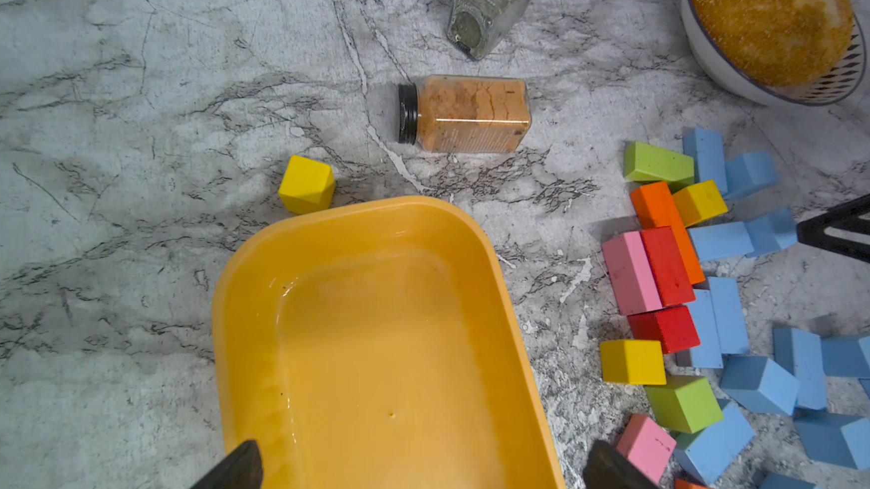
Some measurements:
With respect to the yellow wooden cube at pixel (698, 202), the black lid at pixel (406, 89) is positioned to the left in the frame.
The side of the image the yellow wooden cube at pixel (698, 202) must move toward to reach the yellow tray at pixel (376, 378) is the left.
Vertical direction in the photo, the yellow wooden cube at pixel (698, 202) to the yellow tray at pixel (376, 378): down.
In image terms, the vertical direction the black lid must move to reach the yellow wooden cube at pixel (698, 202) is down.
